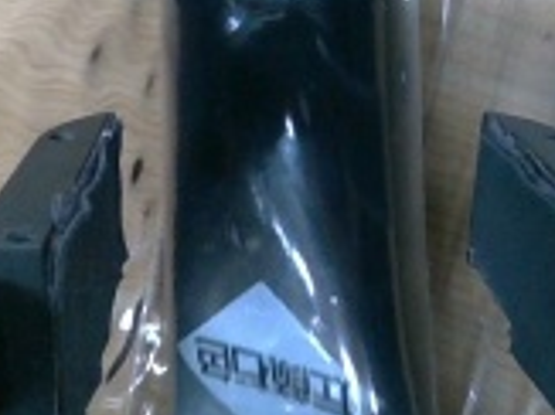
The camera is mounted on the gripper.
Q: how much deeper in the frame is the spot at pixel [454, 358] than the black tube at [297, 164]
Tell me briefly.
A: By about 3.3 cm.
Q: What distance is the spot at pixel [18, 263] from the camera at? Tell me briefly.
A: Roughly 7.0 cm from the viewpoint.
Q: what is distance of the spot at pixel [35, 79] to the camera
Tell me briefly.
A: Somewhere near 16.3 cm.
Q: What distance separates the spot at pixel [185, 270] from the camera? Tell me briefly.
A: 12.8 cm or so.
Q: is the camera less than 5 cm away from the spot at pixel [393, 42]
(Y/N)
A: N
